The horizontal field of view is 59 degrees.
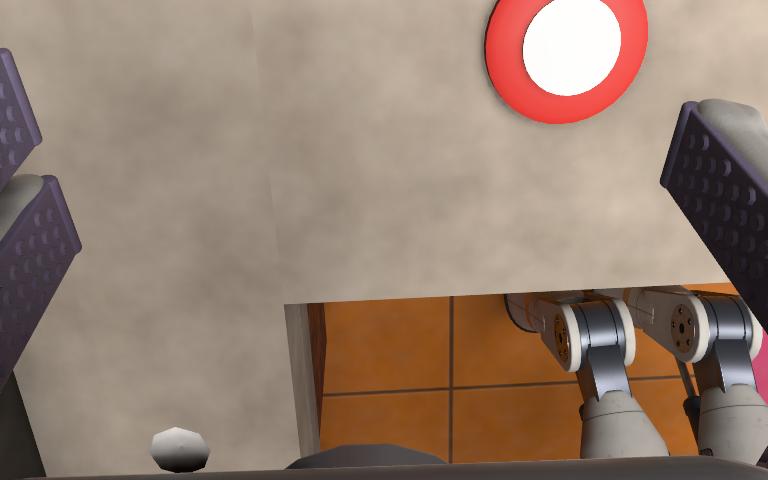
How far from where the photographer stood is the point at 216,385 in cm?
35.0

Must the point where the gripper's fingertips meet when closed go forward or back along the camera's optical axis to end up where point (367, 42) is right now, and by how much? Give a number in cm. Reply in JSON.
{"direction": "forward", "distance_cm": 15.0}

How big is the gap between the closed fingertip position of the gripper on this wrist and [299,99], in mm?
168

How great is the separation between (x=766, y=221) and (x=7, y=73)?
0.415 ft

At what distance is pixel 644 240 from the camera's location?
12.79 inches

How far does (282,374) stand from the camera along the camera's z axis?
0.349 meters

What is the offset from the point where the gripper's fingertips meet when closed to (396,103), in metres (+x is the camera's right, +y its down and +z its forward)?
(0.009, -0.042, 0.161)

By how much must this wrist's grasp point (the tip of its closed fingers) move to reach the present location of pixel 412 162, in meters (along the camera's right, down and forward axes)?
(0.017, -0.017, 0.173)

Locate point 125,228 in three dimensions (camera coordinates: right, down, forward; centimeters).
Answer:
(-12.0, -0.5, 31.2)

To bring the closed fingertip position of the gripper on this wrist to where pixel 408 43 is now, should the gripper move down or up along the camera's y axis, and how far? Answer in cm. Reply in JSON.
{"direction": "up", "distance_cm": 6.5}

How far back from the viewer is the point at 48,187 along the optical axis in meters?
0.129

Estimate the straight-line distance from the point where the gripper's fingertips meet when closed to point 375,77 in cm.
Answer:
16.5

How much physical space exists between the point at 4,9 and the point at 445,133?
7.41 inches

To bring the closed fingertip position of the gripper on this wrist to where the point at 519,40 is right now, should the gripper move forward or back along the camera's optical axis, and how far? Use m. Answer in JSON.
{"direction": "forward", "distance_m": 0.144}

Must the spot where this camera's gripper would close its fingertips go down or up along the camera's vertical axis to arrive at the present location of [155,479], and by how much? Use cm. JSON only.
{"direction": "down", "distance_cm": 2.6}

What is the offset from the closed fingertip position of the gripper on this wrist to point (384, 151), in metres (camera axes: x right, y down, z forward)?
(0.004, -0.022, 0.170)

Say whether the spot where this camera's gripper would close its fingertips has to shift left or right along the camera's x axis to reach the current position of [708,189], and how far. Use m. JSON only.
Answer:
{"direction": "right", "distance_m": 0.062}

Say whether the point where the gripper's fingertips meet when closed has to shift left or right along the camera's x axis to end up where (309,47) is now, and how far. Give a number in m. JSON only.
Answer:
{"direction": "left", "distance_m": 0.027}

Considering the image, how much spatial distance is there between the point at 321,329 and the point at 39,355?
86.2 centimetres

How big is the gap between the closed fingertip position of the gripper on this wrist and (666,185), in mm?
61
